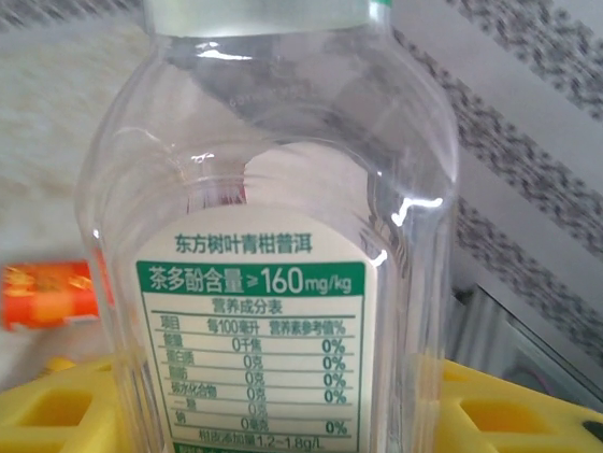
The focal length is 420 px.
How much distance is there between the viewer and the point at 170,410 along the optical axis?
0.062 m

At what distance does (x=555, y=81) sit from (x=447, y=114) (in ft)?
0.450

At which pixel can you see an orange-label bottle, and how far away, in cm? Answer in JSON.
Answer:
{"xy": [45, 293], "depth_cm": 34.0}

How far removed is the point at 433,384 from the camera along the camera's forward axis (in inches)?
3.06

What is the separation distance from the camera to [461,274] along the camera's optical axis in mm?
753

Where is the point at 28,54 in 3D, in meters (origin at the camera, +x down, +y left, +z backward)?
(-0.240, 0.380, -0.560)

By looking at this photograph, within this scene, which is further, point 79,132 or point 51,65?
point 51,65

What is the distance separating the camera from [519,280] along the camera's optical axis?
2.323ft

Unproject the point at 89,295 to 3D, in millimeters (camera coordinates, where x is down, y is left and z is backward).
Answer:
(60, 184, -357)

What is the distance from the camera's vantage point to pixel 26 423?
0.066m

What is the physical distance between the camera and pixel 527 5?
52.5 centimetres

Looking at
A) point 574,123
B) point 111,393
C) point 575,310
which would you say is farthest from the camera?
point 575,310

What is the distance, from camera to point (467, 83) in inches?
23.62

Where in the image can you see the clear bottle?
(266, 226)

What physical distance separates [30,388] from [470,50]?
0.635 m

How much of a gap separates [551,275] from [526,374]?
159 millimetres

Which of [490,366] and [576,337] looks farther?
[576,337]

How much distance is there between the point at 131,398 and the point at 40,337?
1.215 ft

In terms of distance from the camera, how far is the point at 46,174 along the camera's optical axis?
0.468 metres
